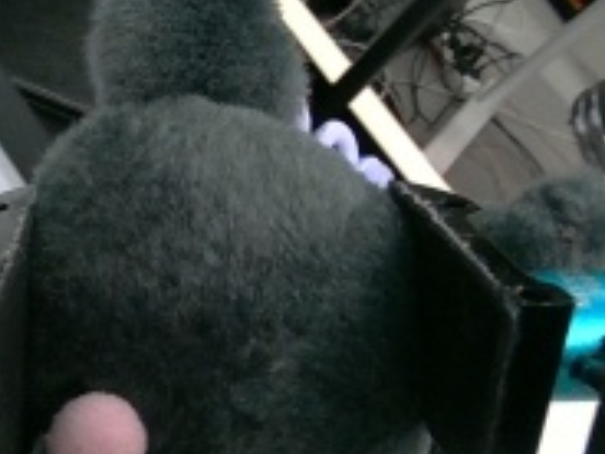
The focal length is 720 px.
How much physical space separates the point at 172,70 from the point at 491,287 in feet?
0.175

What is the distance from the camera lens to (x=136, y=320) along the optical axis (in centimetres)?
9.3

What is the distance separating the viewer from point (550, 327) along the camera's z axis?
86 mm

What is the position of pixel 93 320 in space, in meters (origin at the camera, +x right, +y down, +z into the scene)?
(-0.028, 0.013, 0.093)

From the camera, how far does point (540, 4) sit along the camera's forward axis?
91.66 inches

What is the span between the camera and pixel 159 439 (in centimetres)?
9.3

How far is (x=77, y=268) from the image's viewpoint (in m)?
0.093

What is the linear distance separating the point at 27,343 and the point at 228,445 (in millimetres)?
31

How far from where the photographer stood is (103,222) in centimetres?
9.4

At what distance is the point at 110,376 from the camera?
93mm

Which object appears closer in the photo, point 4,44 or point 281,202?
point 281,202

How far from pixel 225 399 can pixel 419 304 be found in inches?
1.23

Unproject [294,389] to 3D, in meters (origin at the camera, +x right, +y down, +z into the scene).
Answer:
(-0.001, 0.022, 0.096)

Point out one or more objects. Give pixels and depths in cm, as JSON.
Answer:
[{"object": "grey plush toy", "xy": [221, 281], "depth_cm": 9.4}]

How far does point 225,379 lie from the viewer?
9.4 cm

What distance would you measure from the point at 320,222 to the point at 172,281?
2.2 centimetres

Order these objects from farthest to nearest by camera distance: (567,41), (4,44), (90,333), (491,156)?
(491,156), (567,41), (4,44), (90,333)
